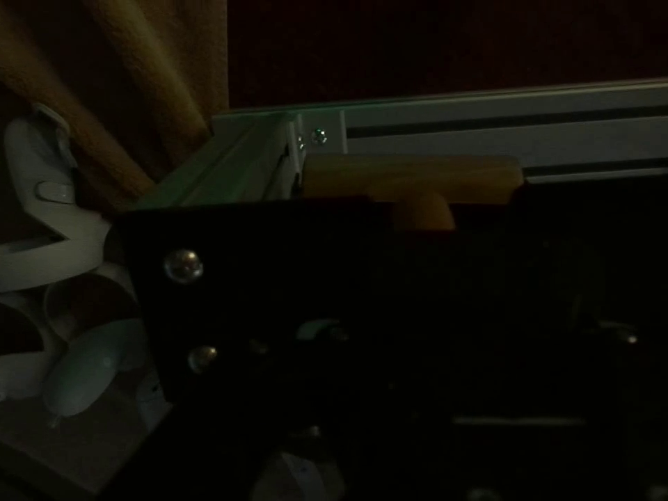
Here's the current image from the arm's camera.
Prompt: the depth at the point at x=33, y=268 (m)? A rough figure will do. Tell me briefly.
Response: The camera sees the point at x=33, y=268 at a depth of 0.38 metres.

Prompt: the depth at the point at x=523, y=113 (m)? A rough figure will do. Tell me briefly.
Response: The camera sees the point at x=523, y=113 at a depth of 0.38 metres.

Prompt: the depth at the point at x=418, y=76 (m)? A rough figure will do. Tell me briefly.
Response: The camera sees the point at x=418, y=76 at a depth of 0.40 metres.

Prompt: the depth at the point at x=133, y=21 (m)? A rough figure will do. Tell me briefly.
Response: The camera sees the point at x=133, y=21 at a depth of 0.37 metres.

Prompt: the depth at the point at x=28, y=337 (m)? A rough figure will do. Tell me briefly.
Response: The camera sees the point at x=28, y=337 at a depth of 0.48 metres.

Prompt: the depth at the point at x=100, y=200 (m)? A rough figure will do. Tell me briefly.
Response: The camera sees the point at x=100, y=200 at a depth of 0.43 metres.

